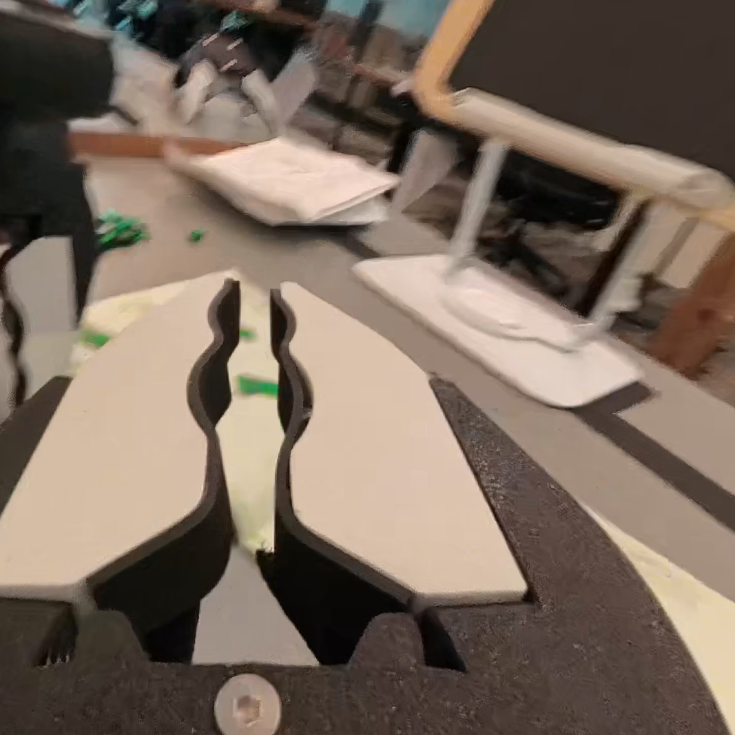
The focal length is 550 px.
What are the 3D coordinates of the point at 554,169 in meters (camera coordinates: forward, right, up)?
(1.790, 0.537, 0.608)

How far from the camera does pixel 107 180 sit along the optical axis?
1.710 ft

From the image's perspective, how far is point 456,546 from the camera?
0.073 meters

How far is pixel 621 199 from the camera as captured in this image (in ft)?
8.090

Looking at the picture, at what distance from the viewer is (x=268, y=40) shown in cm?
319.4

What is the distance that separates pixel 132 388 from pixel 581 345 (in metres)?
0.482

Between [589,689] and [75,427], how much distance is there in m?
0.070

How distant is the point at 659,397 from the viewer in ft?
1.709

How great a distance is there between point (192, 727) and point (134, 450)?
3.8cm

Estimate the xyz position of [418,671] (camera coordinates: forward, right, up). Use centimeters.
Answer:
(5.7, 0.4, -2.8)

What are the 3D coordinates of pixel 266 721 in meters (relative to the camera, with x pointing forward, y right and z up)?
(0.052, -0.010, -0.032)

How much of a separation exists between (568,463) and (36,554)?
362 millimetres

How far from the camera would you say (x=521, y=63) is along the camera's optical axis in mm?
467

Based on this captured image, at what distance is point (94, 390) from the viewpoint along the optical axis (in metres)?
0.085

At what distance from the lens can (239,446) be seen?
264 mm

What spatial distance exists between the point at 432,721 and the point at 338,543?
0.022 metres

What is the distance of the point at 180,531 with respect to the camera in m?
0.067
